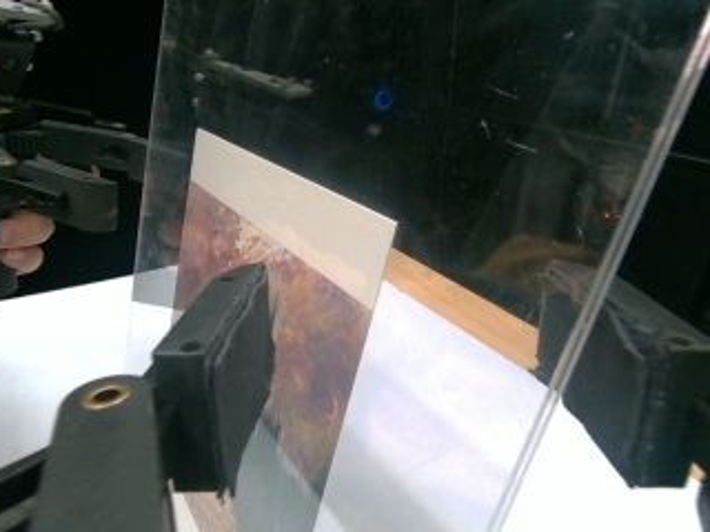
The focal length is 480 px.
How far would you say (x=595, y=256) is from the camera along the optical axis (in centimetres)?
7.5

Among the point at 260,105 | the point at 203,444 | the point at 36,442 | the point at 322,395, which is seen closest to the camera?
the point at 203,444

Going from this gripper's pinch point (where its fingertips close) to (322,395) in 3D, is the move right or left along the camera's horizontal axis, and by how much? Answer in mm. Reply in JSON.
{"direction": "left", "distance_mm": 20}

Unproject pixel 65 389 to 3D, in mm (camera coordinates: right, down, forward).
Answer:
(-239, 102, 401)

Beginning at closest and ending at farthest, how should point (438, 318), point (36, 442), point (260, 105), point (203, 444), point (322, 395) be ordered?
point (203, 444), point (438, 318), point (322, 395), point (260, 105), point (36, 442)

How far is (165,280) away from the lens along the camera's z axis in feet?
0.74

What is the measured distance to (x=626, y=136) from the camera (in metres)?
0.07

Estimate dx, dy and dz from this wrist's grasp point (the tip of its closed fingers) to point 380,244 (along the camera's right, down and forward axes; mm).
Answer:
(-5, -11, 3)

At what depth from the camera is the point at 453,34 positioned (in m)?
0.10

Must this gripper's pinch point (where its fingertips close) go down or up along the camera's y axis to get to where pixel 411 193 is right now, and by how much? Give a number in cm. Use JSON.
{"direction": "up", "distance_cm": 2.3}

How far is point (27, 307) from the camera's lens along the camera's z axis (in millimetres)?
504

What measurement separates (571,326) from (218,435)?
0.174 feet

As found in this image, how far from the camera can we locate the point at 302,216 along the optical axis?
0.454ft

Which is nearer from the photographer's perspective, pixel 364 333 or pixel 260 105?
pixel 364 333

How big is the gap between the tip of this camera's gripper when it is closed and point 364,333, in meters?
0.02

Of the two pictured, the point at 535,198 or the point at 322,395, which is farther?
the point at 322,395

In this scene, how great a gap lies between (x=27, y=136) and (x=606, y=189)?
0.29 meters

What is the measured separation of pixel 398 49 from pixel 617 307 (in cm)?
7.2

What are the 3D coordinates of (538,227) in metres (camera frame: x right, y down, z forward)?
(0.033, -0.007, 0.087)

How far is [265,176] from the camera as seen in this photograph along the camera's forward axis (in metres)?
0.15

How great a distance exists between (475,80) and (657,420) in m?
0.07

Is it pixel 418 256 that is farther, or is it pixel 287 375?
pixel 287 375

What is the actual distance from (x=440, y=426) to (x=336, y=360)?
0.04m

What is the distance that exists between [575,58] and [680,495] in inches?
14.61

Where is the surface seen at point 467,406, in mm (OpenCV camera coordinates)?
(22, 28, 96)

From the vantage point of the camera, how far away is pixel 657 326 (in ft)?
0.23

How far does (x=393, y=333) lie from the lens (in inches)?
4.42
